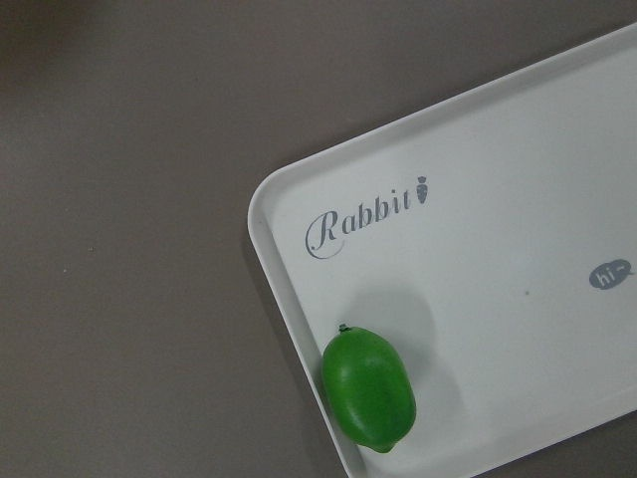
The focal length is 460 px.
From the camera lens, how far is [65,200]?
301 mm

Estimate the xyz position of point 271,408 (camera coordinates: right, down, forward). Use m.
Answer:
(-0.031, 0.108, 0.299)

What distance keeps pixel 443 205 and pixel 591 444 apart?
18.2 centimetres

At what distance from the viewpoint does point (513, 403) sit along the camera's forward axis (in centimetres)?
29.6

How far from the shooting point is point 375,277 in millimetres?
298

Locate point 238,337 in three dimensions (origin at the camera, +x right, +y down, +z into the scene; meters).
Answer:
(-0.052, 0.062, 0.300)

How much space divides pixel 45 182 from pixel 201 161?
0.103 meters

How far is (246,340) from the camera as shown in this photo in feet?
0.984

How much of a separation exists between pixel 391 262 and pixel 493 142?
10.1 centimetres

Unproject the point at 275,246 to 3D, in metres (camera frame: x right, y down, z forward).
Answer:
(-0.028, 0.003, 0.298)

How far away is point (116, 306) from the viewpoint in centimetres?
30.1

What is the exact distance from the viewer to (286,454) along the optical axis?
299mm

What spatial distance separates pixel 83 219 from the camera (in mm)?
301

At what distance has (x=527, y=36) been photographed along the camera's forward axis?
0.980 feet

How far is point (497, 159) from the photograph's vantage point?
29.7 cm

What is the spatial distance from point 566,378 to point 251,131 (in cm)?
25.8

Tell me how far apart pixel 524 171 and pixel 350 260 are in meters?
0.125

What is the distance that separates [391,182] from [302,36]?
11.1 centimetres
